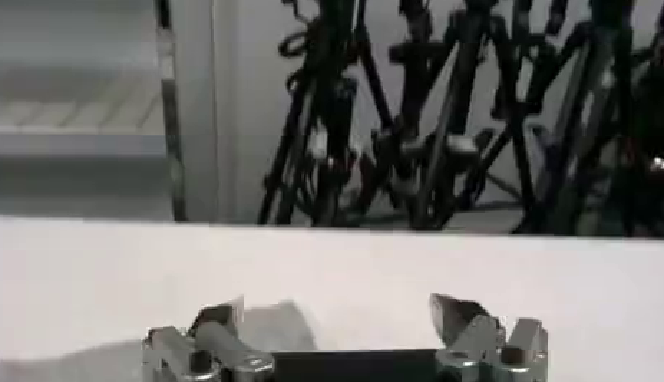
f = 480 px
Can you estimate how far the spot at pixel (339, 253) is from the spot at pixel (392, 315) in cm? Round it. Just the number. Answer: 7
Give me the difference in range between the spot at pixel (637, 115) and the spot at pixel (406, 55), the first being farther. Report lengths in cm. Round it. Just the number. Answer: 12
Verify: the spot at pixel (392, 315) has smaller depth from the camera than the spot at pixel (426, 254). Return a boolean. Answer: True
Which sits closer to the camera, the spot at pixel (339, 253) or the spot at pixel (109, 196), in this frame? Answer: spot at pixel (339, 253)
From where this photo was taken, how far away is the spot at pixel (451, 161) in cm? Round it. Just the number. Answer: 96
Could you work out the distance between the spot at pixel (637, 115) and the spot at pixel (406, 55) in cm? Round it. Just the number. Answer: 49
